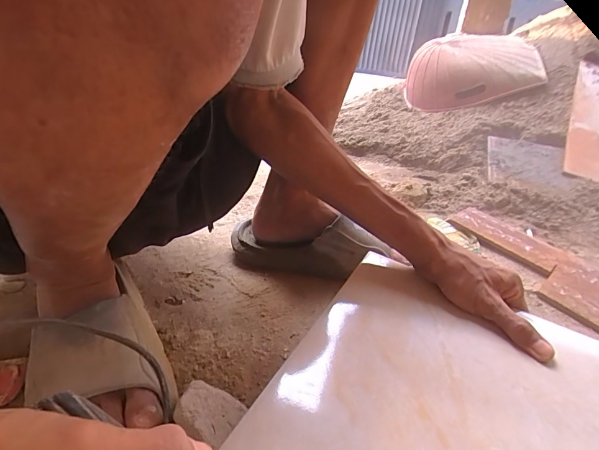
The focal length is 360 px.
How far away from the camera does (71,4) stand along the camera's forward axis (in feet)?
0.394

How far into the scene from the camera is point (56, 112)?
0.488 ft

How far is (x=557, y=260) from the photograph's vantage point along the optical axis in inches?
24.83

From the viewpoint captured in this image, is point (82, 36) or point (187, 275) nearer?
point (82, 36)

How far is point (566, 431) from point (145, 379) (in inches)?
14.28

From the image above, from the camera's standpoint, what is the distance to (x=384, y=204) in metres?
0.405

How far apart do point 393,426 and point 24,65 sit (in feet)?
1.015

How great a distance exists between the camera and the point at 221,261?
1.875ft

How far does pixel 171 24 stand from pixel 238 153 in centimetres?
36.1

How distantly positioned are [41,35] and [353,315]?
0.317m

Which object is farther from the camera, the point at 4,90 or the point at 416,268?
the point at 416,268

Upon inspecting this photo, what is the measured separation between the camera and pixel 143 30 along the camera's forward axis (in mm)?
127

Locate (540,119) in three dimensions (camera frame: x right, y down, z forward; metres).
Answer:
(0.636, -0.278, 0.948)

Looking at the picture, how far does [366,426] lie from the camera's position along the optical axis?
273 mm

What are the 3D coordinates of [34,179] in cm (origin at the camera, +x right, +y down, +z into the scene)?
(-13.4, -2.3, 18.1)

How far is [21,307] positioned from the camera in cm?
49.5

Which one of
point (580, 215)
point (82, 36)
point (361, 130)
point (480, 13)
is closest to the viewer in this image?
point (82, 36)

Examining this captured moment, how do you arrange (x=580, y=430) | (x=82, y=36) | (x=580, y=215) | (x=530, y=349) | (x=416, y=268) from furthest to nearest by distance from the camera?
(x=580, y=215), (x=416, y=268), (x=530, y=349), (x=580, y=430), (x=82, y=36)

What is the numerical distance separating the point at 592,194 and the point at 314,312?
67.9cm

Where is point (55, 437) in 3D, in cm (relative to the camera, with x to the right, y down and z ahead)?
(-9.6, 8.4, 14.2)

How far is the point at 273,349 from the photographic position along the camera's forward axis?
0.434 meters

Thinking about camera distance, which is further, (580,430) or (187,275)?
(187,275)

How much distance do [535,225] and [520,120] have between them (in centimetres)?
38.0
